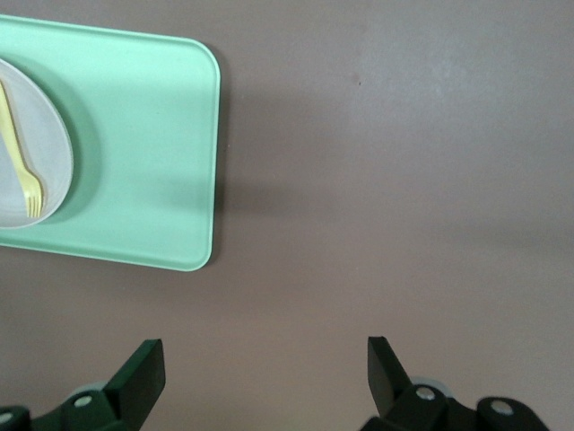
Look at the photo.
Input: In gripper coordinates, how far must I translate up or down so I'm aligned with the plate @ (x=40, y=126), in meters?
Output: 0.136 meters up
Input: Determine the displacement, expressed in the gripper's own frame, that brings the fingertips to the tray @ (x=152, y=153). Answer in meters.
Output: 0.143 meters left, 0.105 meters up and 0.248 meters forward
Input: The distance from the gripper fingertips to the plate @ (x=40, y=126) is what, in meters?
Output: 0.392 meters
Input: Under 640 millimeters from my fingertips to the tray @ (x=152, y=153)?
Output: yes
